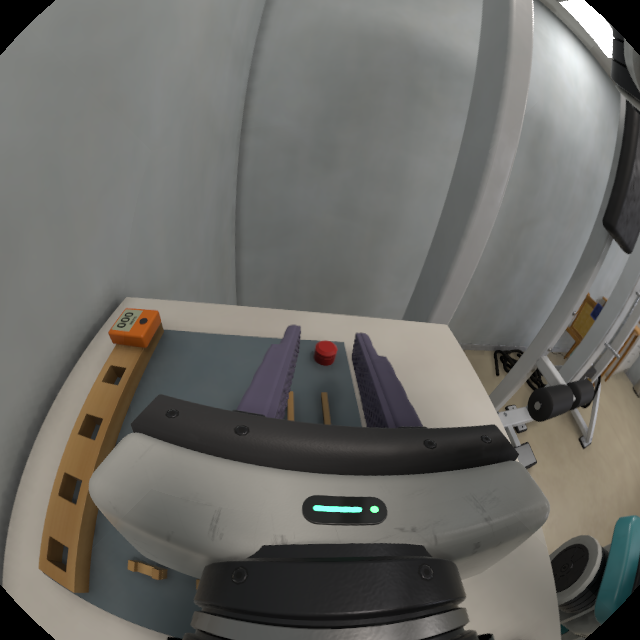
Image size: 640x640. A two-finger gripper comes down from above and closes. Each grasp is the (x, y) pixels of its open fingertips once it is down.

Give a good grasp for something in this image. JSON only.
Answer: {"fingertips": [[304, 352], [344, 361]]}

